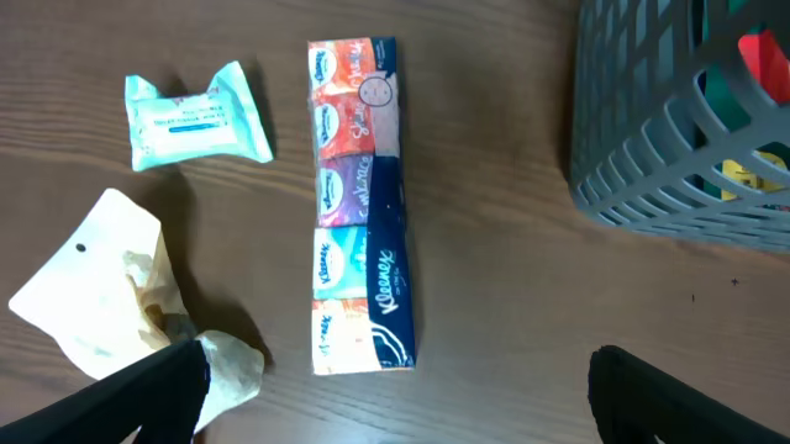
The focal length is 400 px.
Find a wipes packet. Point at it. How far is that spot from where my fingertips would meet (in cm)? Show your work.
Where the fingertips would meet: pixel (392, 364), depth: about 9.5 cm
Wipes packet: pixel (198, 117), depth: about 33.1 cm
Forward = object depth - fingertip depth = 33.1 - 9.5 = 23.6 cm
Right of the fingertips: about -16.4 cm
Down from the fingertips: about -12.1 cm
Total distance = sqrt(forward^2 + right^2 + down^2) = sqrt(23.6^2 + (-16.4)^2 + (-12.1)^2) = 31.2 cm
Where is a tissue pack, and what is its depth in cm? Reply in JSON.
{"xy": [358, 210], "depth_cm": 29.9}
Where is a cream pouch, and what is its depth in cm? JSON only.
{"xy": [99, 296], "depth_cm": 33.2}
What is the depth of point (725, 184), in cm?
16.9
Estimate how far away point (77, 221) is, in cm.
36.8
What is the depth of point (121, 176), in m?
0.38
